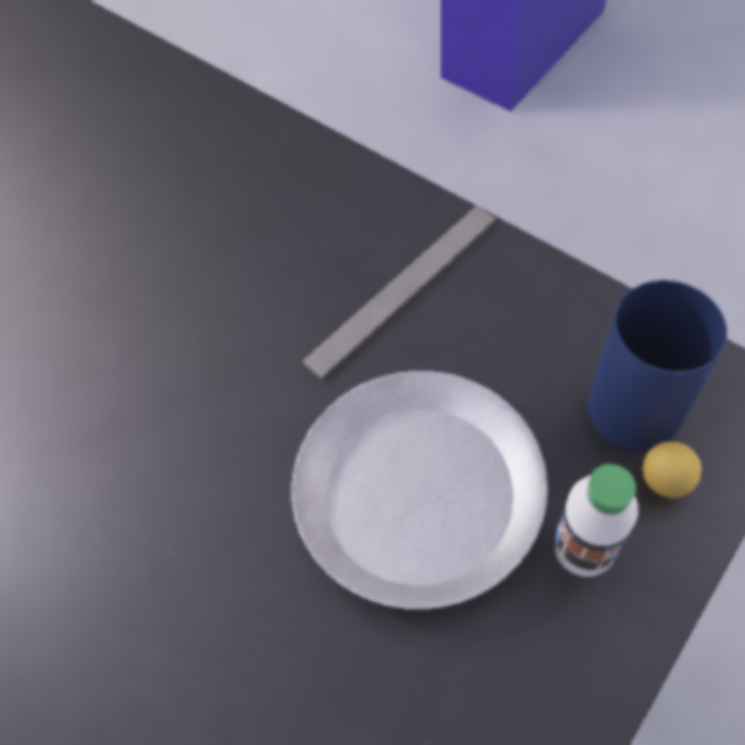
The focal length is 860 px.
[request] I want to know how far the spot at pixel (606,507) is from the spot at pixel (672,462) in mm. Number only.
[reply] 120
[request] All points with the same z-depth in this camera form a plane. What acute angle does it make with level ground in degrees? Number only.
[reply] 30
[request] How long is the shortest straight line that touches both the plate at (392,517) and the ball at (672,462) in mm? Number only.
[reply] 77
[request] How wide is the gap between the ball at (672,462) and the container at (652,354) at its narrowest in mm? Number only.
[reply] 6
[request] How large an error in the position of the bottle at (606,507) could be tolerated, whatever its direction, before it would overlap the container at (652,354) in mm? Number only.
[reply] 67
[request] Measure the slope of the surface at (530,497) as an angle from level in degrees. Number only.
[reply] 44
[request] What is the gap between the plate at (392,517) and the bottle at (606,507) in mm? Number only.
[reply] 13
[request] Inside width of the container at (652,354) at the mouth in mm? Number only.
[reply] 77
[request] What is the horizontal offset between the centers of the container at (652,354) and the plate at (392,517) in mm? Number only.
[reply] 194
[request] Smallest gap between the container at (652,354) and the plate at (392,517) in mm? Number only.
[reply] 58
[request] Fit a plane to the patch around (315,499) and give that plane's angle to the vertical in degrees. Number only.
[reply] 50
